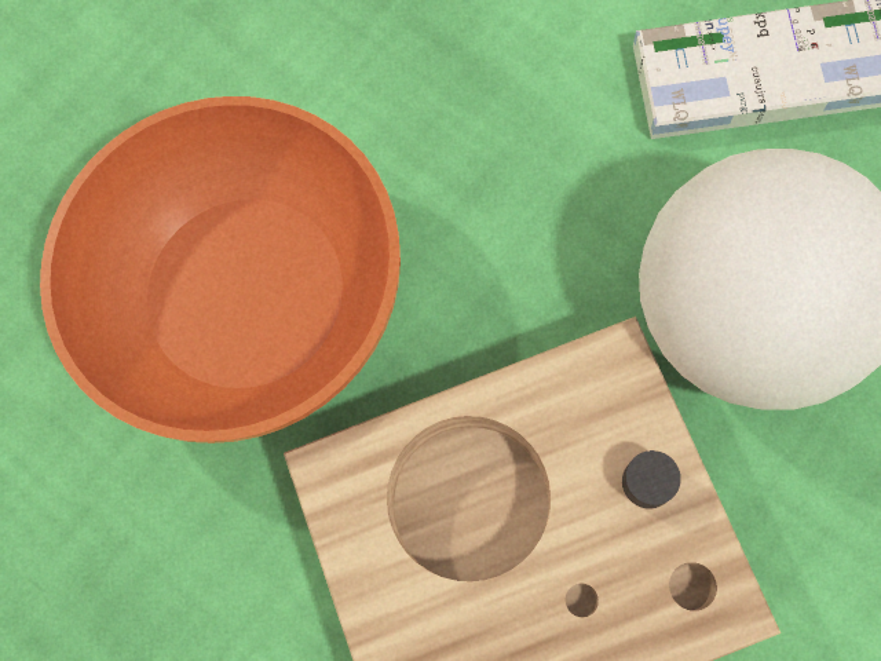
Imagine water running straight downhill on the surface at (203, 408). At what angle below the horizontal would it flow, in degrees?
46
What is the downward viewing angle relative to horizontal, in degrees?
74
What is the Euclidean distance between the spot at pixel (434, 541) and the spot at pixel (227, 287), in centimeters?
9.6
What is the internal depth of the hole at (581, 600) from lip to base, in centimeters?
0.8
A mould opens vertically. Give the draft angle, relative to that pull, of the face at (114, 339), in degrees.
42
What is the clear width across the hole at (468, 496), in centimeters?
4.2
